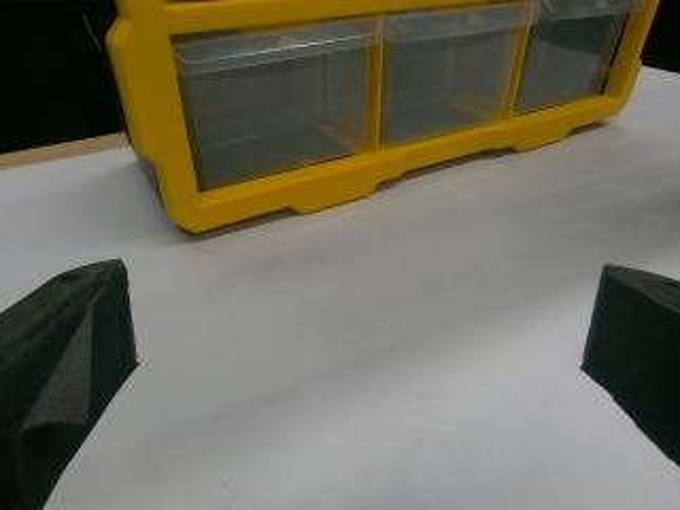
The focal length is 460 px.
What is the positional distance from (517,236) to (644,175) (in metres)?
0.14

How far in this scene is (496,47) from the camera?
0.32 metres

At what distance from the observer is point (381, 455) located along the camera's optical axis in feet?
0.50

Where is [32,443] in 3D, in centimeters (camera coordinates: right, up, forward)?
(-4.3, -2.7, 6.2)

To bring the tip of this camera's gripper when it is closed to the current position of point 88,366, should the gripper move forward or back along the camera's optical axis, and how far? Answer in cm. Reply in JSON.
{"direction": "back", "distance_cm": 3.9}

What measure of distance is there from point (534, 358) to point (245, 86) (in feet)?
0.62

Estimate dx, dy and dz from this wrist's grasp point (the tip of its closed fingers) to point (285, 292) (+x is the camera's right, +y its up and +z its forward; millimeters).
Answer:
(-29, -11, 110)

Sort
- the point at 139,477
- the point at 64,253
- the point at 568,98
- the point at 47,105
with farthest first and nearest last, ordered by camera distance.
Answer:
the point at 47,105 > the point at 568,98 > the point at 64,253 > the point at 139,477

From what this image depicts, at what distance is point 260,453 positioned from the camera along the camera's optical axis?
153mm

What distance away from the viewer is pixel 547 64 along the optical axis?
352mm

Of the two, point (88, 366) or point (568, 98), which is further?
point (568, 98)

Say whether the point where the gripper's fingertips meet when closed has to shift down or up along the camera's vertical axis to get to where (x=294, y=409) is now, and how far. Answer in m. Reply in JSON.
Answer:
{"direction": "down", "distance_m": 0.049}

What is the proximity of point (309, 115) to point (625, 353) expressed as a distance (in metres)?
0.22

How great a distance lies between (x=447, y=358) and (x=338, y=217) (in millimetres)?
122

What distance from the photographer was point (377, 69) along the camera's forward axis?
269 millimetres

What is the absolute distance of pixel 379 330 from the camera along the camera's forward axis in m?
0.20

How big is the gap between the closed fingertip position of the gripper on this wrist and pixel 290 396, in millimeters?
77

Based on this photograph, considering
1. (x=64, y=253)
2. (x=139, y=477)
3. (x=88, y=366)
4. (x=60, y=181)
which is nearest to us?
(x=88, y=366)

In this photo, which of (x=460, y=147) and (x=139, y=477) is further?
(x=460, y=147)

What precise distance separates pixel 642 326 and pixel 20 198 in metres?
0.35

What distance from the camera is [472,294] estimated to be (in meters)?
0.23

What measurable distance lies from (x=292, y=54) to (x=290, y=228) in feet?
0.31

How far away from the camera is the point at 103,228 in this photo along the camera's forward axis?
270mm

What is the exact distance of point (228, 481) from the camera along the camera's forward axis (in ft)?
0.47

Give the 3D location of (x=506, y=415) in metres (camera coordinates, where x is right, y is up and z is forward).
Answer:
(0.059, -0.057, 0.168)

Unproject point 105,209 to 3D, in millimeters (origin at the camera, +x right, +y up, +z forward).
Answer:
(-153, 30, 290)
